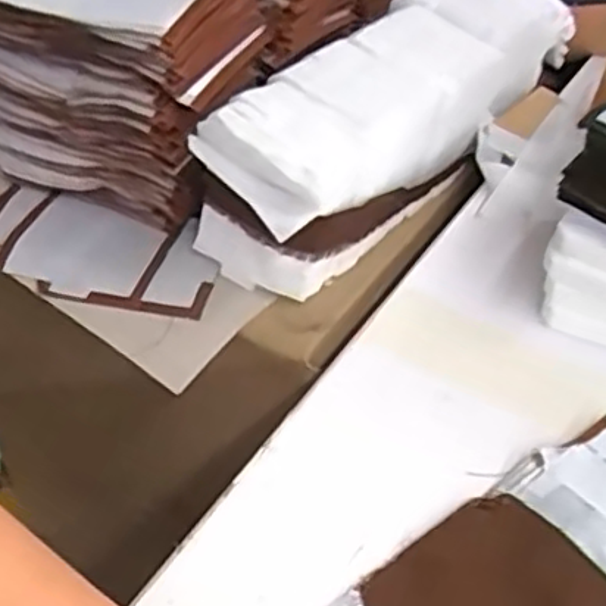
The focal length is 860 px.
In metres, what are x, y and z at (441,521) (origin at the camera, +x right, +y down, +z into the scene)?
(0.084, 0.132, 0.502)

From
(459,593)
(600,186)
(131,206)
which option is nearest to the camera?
(459,593)

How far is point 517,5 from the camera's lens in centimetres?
83.0

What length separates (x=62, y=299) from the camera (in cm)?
69.2

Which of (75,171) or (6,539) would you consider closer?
(6,539)

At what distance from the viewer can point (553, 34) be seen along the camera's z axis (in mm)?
844

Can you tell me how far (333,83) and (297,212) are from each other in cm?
12.0

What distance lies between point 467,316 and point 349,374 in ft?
0.372

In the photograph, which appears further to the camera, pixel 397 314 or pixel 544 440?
pixel 397 314

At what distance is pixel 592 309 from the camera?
24.22 inches

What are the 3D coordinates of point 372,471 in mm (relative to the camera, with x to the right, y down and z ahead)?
(45, 108, 538)

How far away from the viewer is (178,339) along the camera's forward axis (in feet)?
2.199

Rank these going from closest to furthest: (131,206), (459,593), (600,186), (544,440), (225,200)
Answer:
1. (459,593)
2. (544,440)
3. (600,186)
4. (225,200)
5. (131,206)

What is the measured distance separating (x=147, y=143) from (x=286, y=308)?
0.166 metres

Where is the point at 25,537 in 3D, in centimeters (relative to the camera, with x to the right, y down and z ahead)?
(-10.6, 9.0, 32.8)

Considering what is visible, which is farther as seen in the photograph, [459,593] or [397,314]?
[397,314]

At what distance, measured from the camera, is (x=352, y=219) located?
0.671m

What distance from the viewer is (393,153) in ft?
2.142

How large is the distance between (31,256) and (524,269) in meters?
0.400

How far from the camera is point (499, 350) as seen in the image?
2.057ft

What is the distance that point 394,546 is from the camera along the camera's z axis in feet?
1.609

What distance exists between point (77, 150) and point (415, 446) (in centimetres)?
39.3

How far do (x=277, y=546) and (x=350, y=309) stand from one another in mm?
244
